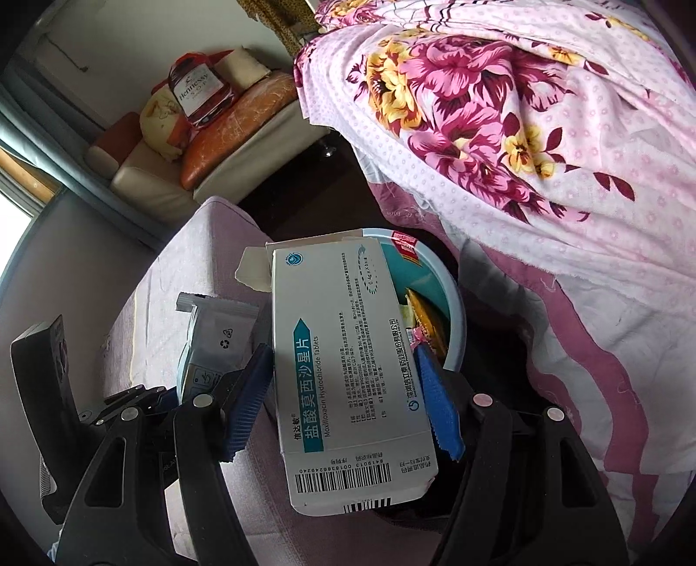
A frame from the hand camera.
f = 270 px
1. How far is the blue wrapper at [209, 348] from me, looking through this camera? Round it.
0.17 metres
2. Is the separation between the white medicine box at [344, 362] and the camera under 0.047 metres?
Nope
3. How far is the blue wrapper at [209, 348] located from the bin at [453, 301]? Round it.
0.19 metres
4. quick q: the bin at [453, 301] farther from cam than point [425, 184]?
Nope
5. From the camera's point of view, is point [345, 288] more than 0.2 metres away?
Nope
